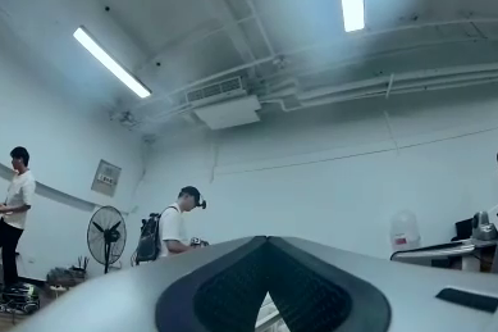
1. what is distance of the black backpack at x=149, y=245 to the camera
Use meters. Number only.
1.338
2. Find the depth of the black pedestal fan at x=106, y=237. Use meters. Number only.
1.983
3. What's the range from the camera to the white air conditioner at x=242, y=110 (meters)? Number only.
2.711
